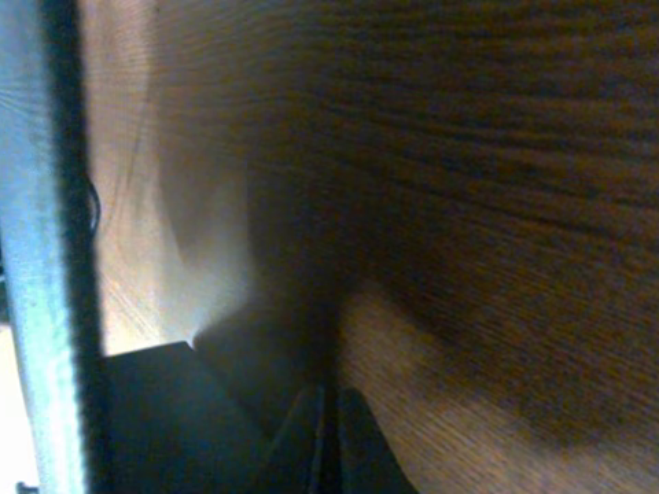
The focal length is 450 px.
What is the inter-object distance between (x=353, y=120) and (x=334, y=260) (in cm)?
4.4

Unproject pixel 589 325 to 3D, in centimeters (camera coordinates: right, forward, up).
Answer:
(5.0, 8.5, -1.5)

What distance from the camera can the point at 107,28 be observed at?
344 mm

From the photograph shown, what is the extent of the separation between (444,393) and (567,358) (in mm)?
35

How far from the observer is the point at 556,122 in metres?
0.085

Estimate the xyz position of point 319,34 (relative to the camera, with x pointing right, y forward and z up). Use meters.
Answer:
(-0.003, 0.140, 0.067)

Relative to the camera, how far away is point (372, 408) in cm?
13.8

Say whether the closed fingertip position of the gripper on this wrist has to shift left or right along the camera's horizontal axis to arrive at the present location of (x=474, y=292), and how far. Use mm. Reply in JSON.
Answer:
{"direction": "right", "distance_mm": 34}

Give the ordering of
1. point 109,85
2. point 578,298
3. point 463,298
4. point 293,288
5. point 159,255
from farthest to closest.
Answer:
point 109,85, point 159,255, point 293,288, point 463,298, point 578,298

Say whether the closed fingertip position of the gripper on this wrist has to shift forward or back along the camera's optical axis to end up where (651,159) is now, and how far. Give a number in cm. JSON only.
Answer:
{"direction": "back", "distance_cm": 2.1}

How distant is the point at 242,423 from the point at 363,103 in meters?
0.150

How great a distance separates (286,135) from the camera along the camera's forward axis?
161mm

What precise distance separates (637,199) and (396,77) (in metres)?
0.065

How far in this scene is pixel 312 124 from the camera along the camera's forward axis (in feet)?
0.484

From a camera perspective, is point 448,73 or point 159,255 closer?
point 448,73

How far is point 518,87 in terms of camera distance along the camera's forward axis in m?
0.090

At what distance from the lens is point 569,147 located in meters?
0.084

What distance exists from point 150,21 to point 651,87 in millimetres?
273

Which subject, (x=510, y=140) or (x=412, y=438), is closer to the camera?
(x=510, y=140)

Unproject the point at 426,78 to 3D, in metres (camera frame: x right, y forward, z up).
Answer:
(0.024, 0.109, 0.041)

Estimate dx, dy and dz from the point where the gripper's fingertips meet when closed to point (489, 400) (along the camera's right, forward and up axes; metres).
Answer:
(0.038, 0.009, -0.002)

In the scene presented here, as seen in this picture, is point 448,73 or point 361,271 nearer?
point 448,73

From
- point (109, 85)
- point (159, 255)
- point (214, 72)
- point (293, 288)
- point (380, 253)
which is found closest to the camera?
point (380, 253)

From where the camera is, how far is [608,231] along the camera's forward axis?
3.16 inches

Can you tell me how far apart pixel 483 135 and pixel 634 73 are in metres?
0.030

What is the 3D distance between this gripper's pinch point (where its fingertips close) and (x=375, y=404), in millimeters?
47

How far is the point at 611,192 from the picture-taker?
0.259 ft
